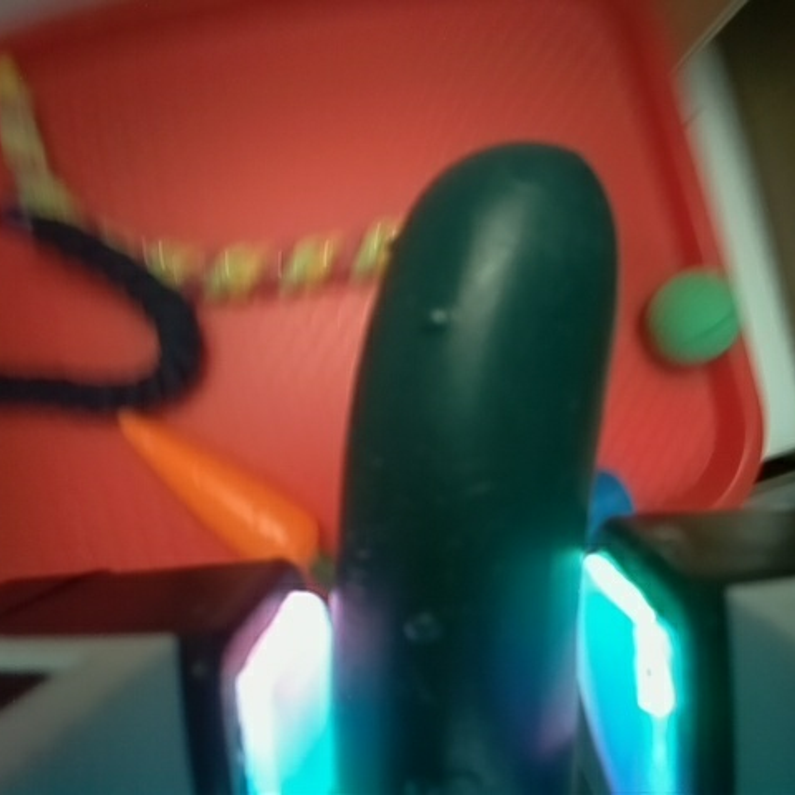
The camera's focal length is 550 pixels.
The maximum extent of the toy carrot at (255, 520) is roughly 3.8 inches.
Seen from the camera, the red tray lies at a depth of 9.3 inches.
From the image, the width of the toy carrot at (255, 520) is estimated at 1.0 inches.
